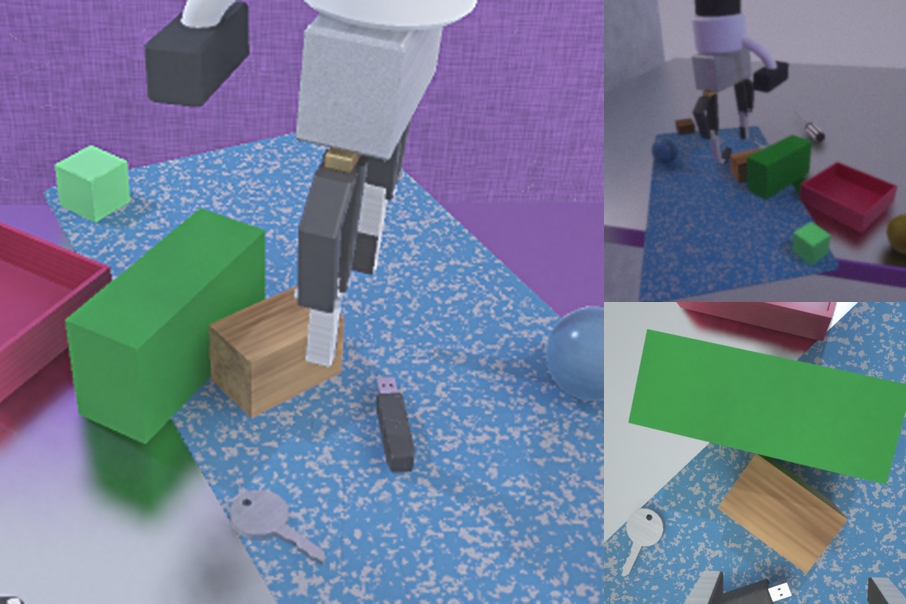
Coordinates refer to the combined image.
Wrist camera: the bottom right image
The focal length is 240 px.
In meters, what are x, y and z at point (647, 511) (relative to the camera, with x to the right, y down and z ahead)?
(-0.066, 0.036, 0.151)

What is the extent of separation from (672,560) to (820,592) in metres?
0.093

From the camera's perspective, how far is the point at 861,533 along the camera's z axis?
5.48 inches

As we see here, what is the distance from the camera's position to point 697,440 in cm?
15.0

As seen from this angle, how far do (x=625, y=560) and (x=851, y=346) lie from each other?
19.2 cm

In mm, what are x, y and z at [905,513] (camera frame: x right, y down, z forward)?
(88, 35, 136)

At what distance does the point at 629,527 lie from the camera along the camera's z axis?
0.500 ft

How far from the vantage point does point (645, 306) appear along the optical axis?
0.150m

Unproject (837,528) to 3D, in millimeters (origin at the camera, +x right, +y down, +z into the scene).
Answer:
(38, 35, 109)

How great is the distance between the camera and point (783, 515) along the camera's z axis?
11.1 cm

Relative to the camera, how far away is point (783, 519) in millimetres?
111

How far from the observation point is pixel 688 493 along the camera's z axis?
0.495ft

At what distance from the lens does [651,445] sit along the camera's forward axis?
15.3 cm

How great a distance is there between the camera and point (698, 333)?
147mm

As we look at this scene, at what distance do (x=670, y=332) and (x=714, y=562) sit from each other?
144 mm
